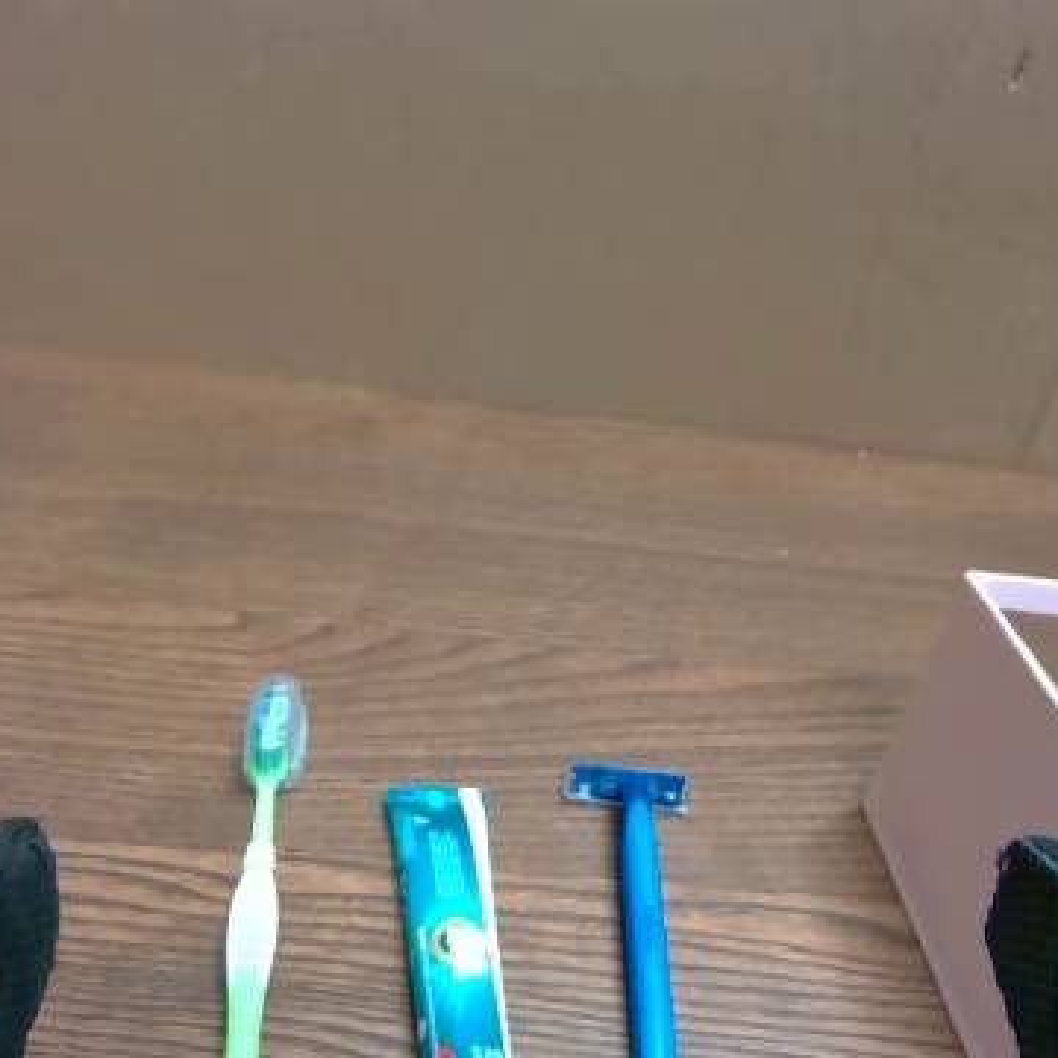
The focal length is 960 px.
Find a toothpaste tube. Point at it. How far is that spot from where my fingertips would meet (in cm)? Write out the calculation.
Where the fingertips would meet: pixel (523, 869), depth ~ 9.5 cm
Toothpaste tube: pixel (442, 824), depth ~ 30.1 cm
Ahead = object depth - fingertip depth = 30.1 - 9.5 = 20.6 cm
Right of the fingertips ~ -2.8 cm
Down from the fingertips ~ 5.8 cm
Total distance = sqrt(ahead**2 + right**2 + down**2) = sqrt(20.6**2 + (-2.8)**2 + 5.8**2) = 21.6 cm
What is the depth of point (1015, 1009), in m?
0.092
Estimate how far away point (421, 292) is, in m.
0.576
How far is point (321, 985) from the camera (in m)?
0.259
